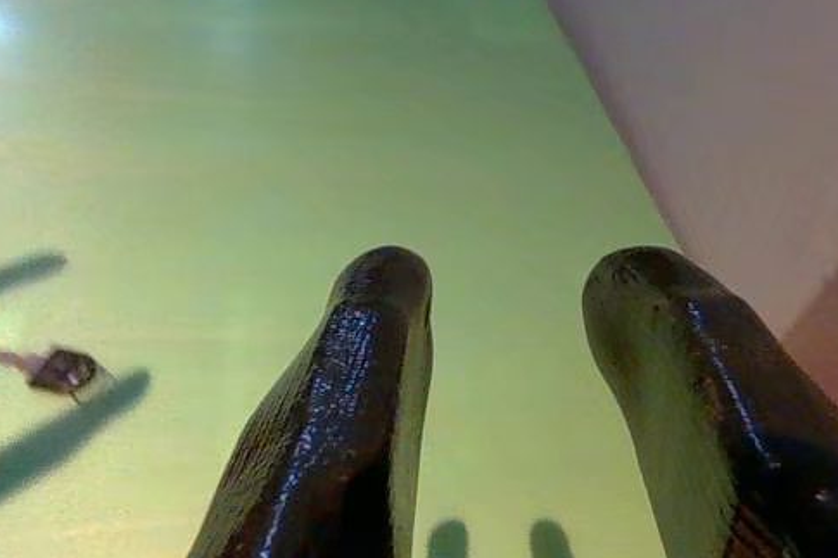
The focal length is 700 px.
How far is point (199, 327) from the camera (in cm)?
29.3
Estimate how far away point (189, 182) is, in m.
0.353
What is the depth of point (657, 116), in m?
0.488
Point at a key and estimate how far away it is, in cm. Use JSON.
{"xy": [61, 370], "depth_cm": 26.6}
